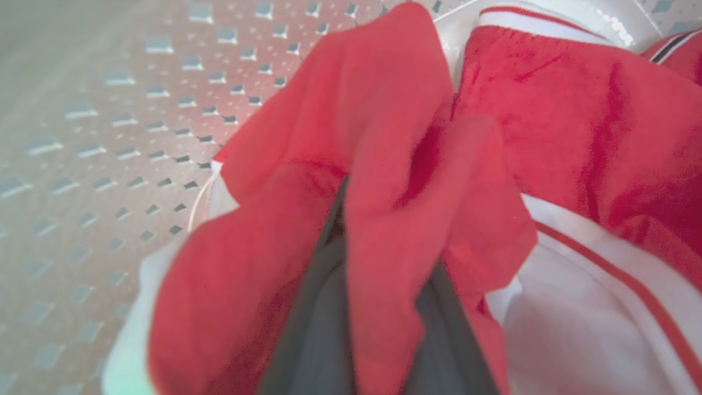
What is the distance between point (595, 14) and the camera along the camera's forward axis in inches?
6.11

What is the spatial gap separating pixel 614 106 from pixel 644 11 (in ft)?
0.207

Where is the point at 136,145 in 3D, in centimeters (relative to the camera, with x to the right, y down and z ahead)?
(-6.6, -1.6, 12.6)

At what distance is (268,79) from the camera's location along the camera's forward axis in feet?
0.453

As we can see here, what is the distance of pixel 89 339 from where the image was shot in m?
0.139

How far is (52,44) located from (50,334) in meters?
0.092

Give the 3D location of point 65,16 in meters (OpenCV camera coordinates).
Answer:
(-0.054, -0.034, 0.074)

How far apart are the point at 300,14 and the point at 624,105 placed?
0.356 feet

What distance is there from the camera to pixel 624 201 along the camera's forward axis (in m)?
0.118

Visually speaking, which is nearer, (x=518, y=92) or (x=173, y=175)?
(x=518, y=92)

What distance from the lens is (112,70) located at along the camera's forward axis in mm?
93

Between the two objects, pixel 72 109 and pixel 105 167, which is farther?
pixel 105 167

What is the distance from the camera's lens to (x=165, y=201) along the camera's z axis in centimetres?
16.6

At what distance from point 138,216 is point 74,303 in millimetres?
35

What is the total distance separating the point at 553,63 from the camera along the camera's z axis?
0.426 feet

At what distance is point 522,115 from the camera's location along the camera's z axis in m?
0.133

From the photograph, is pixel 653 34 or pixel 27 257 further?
pixel 653 34
